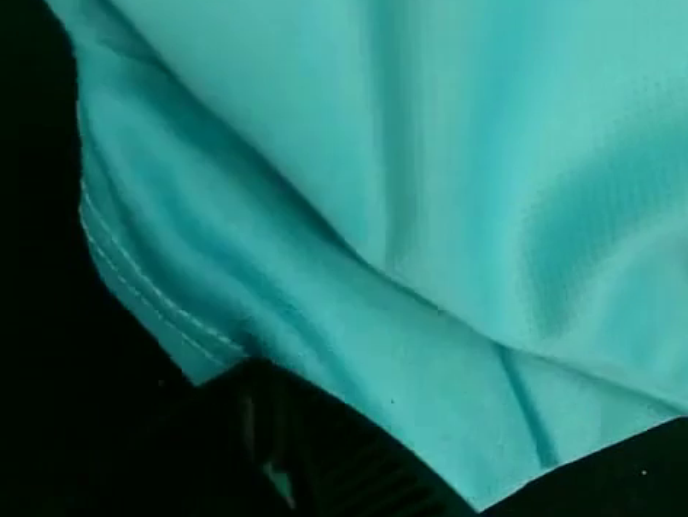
Query: Depth-wise, which is further back, the spot at (31, 165) or the spot at (546, 411)?
Result: the spot at (546, 411)
Query: Depth-wise, which is further back, the spot at (533, 225) or the spot at (538, 405)?
Result: the spot at (538, 405)
Query: Depth-wise, which is further back, the spot at (2, 61) or the spot at (664, 444)?
Result: the spot at (664, 444)
